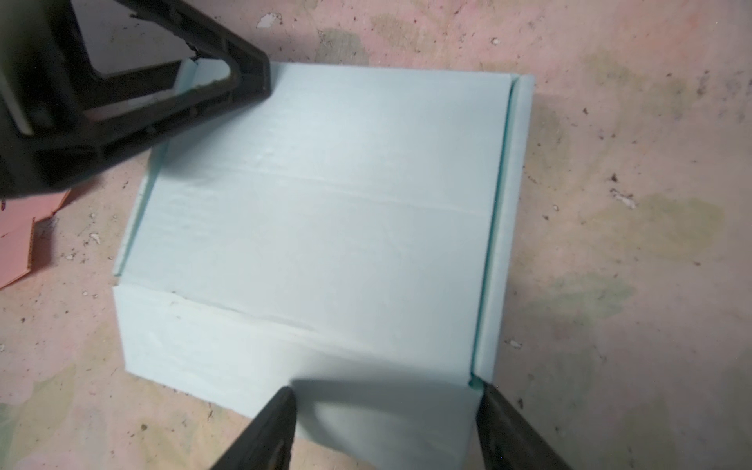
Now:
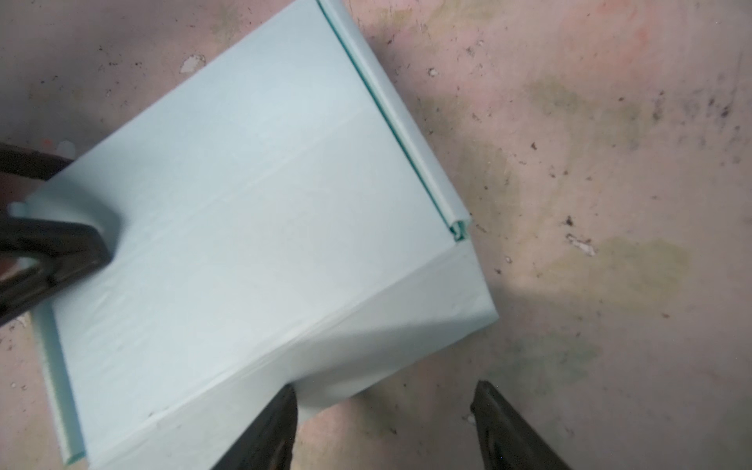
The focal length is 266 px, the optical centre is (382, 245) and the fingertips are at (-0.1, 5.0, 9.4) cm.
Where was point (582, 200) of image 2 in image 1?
[627, 160]
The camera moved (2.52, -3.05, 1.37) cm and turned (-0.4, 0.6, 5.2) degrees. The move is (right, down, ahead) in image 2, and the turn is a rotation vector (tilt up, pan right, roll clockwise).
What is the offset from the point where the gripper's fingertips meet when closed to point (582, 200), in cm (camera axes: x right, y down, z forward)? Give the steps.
Same point in image 1: (627, 160)
Lens distortion: small
Without the rotation = (627, 160) rotated by (0.4, -0.6, -5.2) degrees = (614, 137)
Parallax in y = 137 - 200 = -63 px
Pixels from centre = 137 - 245 = -108 px
Depth = (focal length * move down - pixels from centre * move ahead) / parallax = (266 * (-3.05) - (-108) * 1.37) / (-63) = (-811.3 - (-147.96)) / (-63) = -663.34 / (-63) = 10.5 cm
Right of the camera = (x - centre x) * depth / focal length = (582 - 382) * 10.5 / 266 = 7.9 cm
Down from the camera = (y - centre y) * depth / focal length = (200 - 245) * 10.5 / 266 = -1.8 cm
From the fingertips = (right, down, depth) - fingertips = (7.9, -1.8, 10.5) - (-0.1, 5.0, 9.4) = (8.0, -6.8, 1.1) cm
Would closing now pinch that exact spot? no
